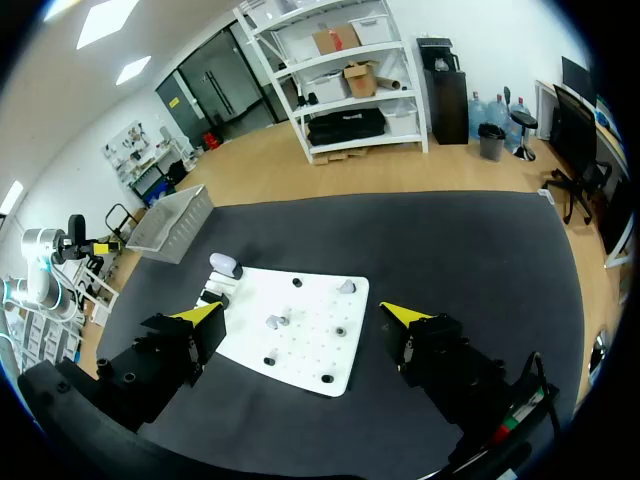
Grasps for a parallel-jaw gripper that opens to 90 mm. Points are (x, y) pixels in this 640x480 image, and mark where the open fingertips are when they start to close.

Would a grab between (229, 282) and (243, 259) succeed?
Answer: Yes

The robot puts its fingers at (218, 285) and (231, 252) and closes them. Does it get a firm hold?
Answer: Yes

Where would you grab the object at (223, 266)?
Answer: [[215, 273], [245, 265]]

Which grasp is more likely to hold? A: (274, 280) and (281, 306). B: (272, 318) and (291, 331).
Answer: B

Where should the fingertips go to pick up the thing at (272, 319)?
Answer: [[275, 311], [285, 340]]

